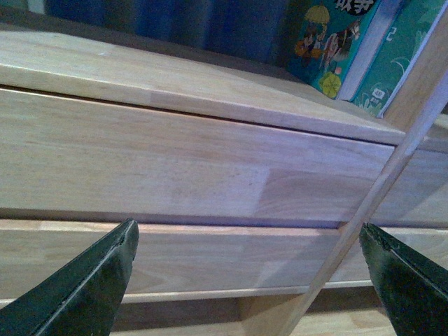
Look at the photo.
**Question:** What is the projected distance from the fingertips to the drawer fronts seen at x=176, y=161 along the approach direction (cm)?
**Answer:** 19.1 centimetres

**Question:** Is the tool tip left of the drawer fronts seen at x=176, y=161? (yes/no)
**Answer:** no

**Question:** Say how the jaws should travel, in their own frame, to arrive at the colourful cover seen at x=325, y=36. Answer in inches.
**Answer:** right: 6.0 inches, up: 1.4 inches, forward: 16.1 inches

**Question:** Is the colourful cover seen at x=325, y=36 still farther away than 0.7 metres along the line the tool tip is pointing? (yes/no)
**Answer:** no

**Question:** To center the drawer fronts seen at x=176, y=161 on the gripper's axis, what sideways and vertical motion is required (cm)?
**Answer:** left: 6.0 centimetres, down: 7.2 centimetres

